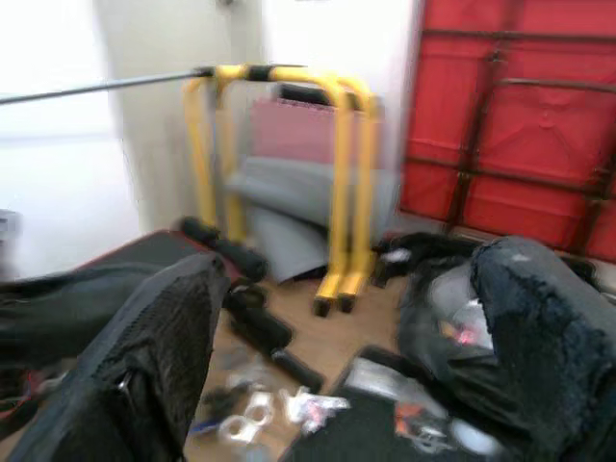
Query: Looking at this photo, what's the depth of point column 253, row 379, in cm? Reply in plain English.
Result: The z-distance from the camera to point column 253, row 379 is 106.2 centimetres.
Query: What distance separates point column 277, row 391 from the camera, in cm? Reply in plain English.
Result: Point column 277, row 391 appears at a camera distance of 104.0 centimetres.
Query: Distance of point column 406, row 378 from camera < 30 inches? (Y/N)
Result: N
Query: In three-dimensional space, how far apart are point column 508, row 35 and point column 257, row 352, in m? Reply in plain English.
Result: Point column 508, row 35 and point column 257, row 352 sit about 1.134 metres from each other.
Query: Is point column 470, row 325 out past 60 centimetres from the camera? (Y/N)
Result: Y
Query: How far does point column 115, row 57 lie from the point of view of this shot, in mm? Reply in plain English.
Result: The distance from the camera to point column 115, row 57 is 1074 millimetres.
